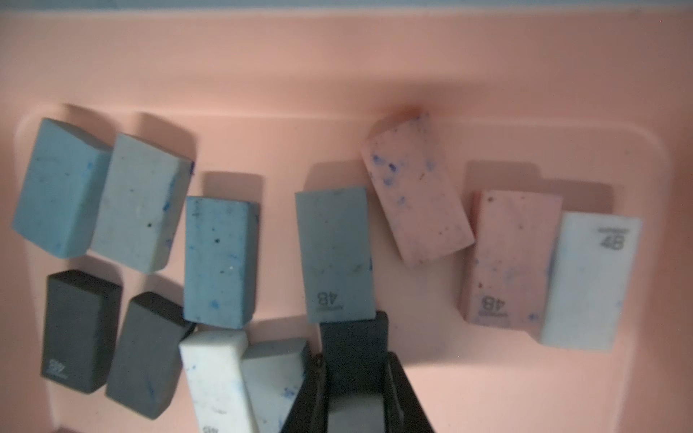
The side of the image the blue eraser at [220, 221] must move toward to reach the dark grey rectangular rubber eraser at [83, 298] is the left.
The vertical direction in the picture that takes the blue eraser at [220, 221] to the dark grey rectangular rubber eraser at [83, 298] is down.
